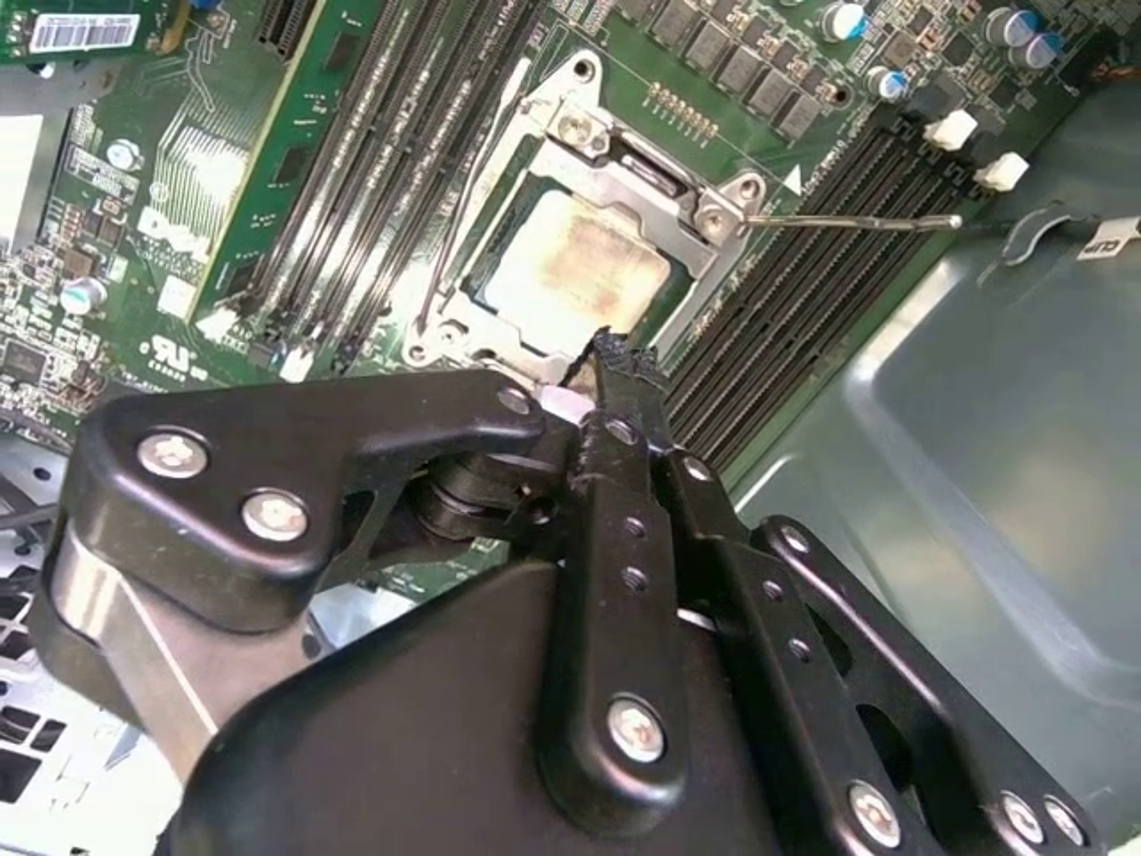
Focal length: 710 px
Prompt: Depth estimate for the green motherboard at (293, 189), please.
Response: About 7.3 inches.

